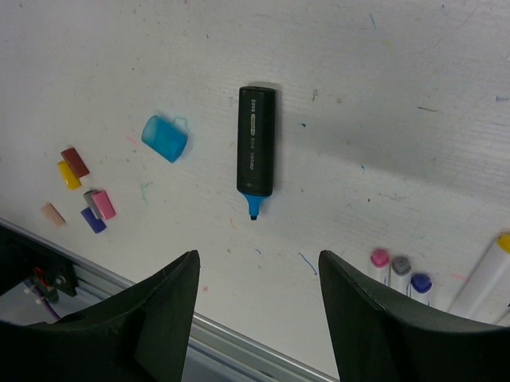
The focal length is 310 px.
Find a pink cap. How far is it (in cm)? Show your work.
Location: (100, 196)
Opposite edges: (97, 192), (110, 218)
Apparent size = √((110 − 97)² + (218 − 192)²) = 29 px
True size ≈ 3.1 cm
Distance = focal length × true size ÷ apparent size = 310 × 3.1 ÷ 29 = 33.1 cm
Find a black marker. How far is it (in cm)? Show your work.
Location: (257, 101)
Opposite edges: (237, 152), (273, 153)
Apparent size = √((273 − 237)² + (153 − 152)²) = 36 px
True size ≈ 2.5 cm
Distance = focal length × true size ÷ apparent size = 310 × 2.5 ÷ 36 = 21.5 cm
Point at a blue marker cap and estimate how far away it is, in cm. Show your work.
Location: (98, 226)
Opposite edges: (85, 208), (101, 231)
Apparent size = √((101 − 85)² + (231 − 208)²) = 28 px
True size ≈ 3.0 cm
Distance = focal length × true size ÷ apparent size = 310 × 3.0 ÷ 28 = 33.2 cm
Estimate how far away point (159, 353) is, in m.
0.09
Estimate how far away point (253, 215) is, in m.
0.24
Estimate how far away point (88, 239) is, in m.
0.39
